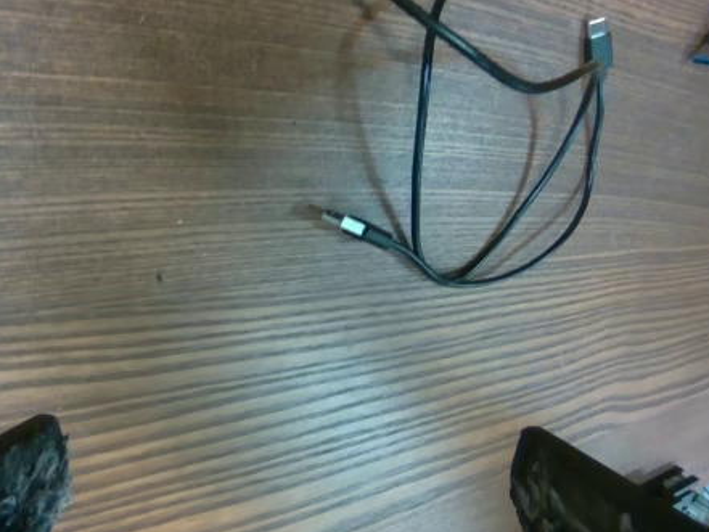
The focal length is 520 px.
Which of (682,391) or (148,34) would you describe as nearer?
(148,34)

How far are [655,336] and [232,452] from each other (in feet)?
1.087

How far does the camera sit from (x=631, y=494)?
2.83 inches

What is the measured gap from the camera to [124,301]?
16.8 centimetres

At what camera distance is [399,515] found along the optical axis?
0.983 feet

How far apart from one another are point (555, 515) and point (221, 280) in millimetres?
134

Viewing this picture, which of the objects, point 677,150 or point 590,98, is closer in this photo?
point 590,98

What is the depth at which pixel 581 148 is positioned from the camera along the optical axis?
0.926 ft

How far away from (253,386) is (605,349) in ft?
0.862

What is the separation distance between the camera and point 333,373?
0.234 m

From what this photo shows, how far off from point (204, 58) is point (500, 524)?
35.6 cm

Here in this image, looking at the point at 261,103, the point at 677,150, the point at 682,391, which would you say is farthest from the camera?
the point at 682,391

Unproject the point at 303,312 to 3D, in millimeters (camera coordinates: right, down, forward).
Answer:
(-22, 19, 213)

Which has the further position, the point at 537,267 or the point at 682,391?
the point at 682,391

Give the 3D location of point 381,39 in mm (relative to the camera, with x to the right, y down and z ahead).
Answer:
(9, -83, 193)

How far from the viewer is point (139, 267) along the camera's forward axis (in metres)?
0.168

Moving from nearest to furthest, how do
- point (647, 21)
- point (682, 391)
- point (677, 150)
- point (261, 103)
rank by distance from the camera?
point (261, 103), point (647, 21), point (677, 150), point (682, 391)

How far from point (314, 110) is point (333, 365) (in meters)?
0.110

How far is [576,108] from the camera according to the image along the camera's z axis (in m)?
0.269

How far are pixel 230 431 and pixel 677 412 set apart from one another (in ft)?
1.414

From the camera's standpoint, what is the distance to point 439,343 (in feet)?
0.882

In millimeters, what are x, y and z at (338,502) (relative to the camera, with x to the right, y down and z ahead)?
(-9, 120, 266)

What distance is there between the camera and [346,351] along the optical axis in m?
0.234
